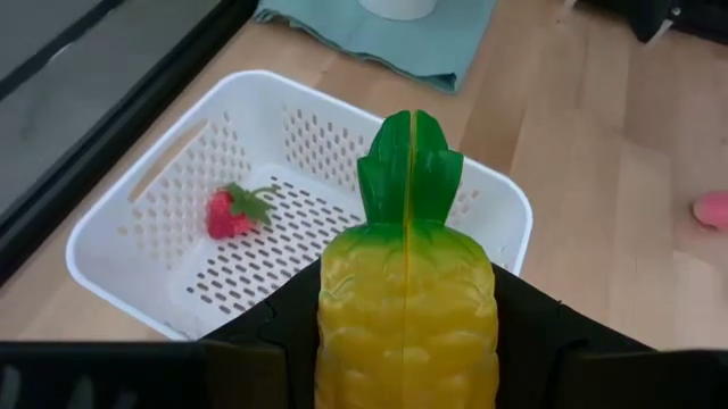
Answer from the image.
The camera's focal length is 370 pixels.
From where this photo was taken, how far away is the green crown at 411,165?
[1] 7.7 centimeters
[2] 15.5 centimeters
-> 1
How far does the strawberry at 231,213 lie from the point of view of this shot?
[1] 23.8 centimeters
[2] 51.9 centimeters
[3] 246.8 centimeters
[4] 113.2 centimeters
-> 1
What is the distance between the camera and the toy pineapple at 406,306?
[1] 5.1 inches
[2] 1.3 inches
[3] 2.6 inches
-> 3
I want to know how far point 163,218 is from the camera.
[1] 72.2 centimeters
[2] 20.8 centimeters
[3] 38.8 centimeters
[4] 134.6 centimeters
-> 2
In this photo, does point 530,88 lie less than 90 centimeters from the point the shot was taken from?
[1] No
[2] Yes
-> 2
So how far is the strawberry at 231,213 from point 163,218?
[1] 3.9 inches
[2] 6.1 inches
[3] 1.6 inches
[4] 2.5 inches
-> 3
